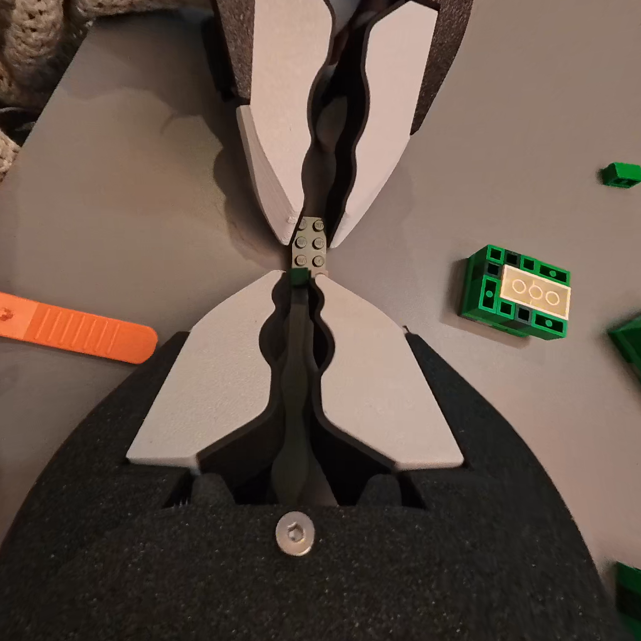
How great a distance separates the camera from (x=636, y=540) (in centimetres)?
15.4

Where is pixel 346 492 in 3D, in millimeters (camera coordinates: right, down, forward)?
(9, 67, 136)

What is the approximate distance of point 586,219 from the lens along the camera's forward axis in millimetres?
190

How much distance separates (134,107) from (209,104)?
3.7cm

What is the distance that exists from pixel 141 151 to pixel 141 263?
0.190 feet

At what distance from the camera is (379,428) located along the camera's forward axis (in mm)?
71

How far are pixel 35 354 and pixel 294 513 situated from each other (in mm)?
131

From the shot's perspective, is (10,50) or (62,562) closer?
(62,562)

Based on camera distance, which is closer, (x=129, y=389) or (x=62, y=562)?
(x=62, y=562)

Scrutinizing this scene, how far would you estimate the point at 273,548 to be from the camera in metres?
0.049

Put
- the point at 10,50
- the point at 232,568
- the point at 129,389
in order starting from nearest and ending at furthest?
the point at 232,568
the point at 129,389
the point at 10,50

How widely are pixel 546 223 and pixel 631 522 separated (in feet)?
0.461

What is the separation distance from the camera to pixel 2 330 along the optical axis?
11.7 centimetres

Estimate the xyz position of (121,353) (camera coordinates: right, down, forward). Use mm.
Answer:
(-78, 13, 127)

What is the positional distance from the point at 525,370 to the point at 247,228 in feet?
0.476

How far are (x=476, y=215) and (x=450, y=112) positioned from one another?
0.066 metres

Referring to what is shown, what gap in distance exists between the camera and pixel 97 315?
133mm

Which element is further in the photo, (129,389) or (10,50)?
(10,50)

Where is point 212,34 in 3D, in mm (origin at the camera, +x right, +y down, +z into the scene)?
(-42, -109, 119)

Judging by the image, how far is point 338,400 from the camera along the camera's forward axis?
0.077 m

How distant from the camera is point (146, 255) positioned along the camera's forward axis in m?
0.142

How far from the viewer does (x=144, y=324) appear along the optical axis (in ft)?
0.445

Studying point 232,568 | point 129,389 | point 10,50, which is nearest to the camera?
point 232,568
